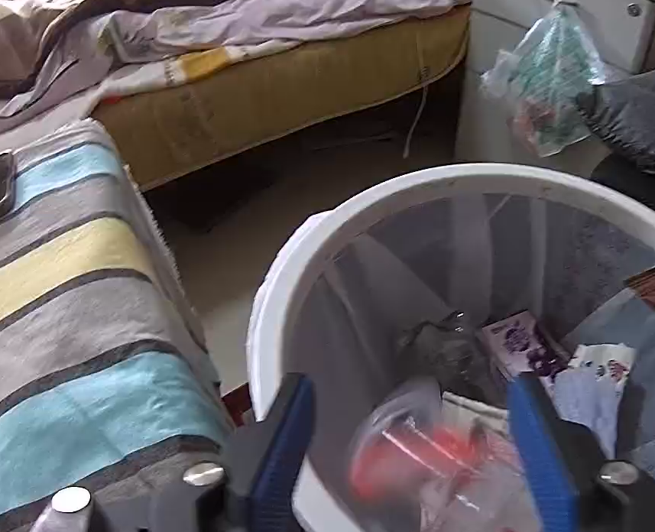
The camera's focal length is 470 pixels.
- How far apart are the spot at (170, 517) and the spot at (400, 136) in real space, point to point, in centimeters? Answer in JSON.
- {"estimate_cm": 110.8}
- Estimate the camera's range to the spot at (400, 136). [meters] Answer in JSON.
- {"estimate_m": 1.098}
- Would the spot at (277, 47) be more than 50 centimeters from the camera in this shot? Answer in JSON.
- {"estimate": true}
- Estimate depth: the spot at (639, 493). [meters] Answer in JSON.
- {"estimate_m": 0.059}
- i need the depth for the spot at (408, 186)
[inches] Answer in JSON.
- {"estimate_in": 9.6}
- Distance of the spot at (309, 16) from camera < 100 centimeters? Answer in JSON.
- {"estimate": true}
